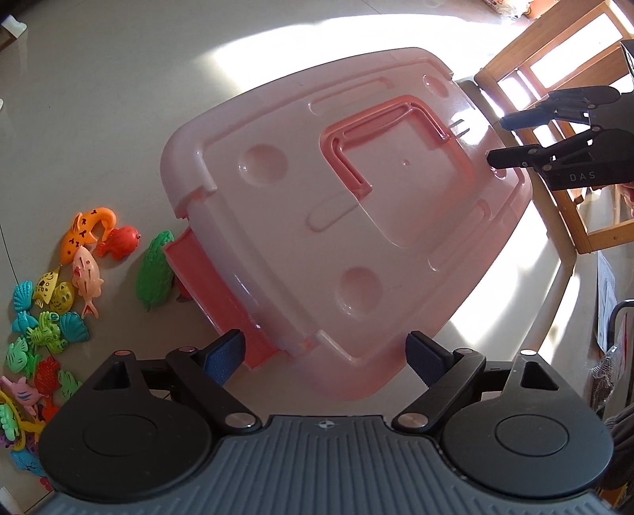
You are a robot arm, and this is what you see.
1. What is the true 3D distance from the surface at (77, 237) to the surface at (435, 33) in centimetres? Reply in plain English.
82.0 centimetres or so.
2. Going by depth from the camera, is the surface at (77, 237) the nearer one relative to the surface at (217, 235)? (Y/N)
N.
3. I'm trying to figure out if the surface at (359, 178) or the surface at (435, 33) is closer to the camera. Which? Reply in plain English.
The surface at (359, 178) sits closer.
4. Camera distance of the surface at (219, 402) in centimetres? Reply in plain English.
Roughly 6.8 centimetres.
5. Which is closest to the camera between the surface at (356, 232) and the surface at (233, 89)? Reply in plain English.
It looks like the surface at (356, 232) is nearer.
6. The surface at (217, 235) and the surface at (233, 89): distance in centimetres? Reply in plain English.
Approximately 30.5 centimetres.
